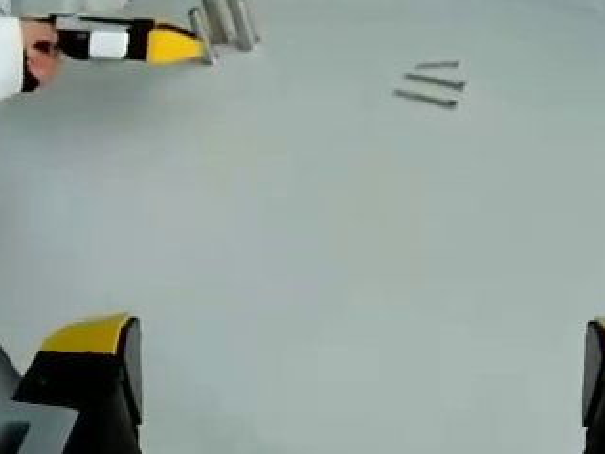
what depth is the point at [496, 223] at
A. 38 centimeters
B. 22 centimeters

B

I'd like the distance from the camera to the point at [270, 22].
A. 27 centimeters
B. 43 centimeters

B

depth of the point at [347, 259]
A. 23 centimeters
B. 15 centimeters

A

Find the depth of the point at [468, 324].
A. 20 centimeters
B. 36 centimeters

A

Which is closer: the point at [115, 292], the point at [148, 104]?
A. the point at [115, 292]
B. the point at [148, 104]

A

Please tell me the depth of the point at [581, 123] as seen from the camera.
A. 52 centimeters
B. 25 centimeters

B

